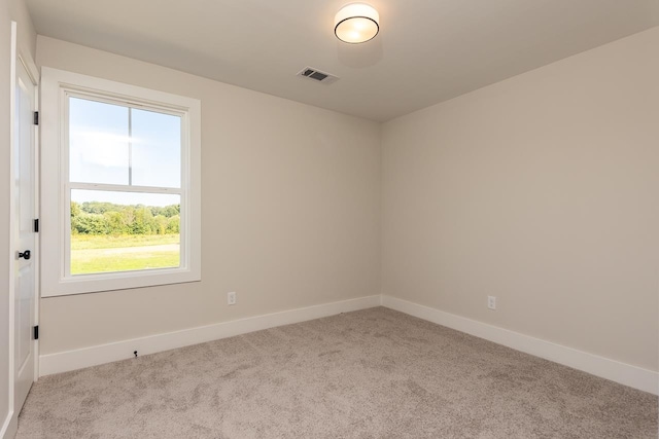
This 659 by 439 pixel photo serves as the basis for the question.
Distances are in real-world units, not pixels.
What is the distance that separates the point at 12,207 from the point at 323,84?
2604 mm

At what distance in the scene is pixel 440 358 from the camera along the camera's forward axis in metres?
2.83

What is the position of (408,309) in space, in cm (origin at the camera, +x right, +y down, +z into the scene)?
(98, 113, 416)

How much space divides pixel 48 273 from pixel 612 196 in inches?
168

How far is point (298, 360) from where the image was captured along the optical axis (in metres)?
2.77

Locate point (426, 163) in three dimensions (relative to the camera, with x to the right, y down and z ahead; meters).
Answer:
(1.16, -0.66, 3.97)

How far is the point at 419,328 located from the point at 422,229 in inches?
45.1

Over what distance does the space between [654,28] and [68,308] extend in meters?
4.73

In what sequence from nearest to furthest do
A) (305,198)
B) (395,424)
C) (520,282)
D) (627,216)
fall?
1. (395,424)
2. (627,216)
3. (520,282)
4. (305,198)

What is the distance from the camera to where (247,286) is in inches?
137

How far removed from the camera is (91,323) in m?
2.68

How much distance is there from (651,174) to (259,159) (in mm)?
3246

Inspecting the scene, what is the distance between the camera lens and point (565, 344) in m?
2.75

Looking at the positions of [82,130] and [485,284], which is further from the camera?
[485,284]

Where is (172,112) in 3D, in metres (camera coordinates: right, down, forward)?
(-1.47, -1.00, 3.12)

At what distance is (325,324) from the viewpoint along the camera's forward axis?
3.71 meters

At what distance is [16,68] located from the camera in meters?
1.98

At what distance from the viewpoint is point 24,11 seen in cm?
210

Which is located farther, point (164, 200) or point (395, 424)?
point (164, 200)

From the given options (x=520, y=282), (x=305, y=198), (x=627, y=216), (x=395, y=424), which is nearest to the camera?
(x=395, y=424)

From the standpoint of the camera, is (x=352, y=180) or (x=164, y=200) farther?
(x=352, y=180)

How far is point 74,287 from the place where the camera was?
2.60 meters

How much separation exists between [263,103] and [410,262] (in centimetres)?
256
